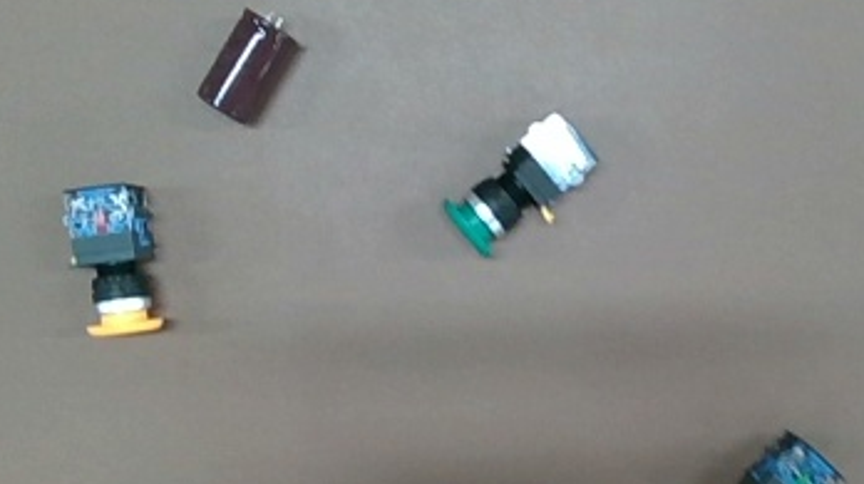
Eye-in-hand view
Tell me the actual length of the dark maroon cylinder. In inches, please. Just the number.
Answer:
2.2
In this image, is the dark maroon cylinder narrower than 0.7 inches?
Answer:
No
please estimate depth for the dark maroon cylinder
In inches, please. Just the number.
Answer:
19.0
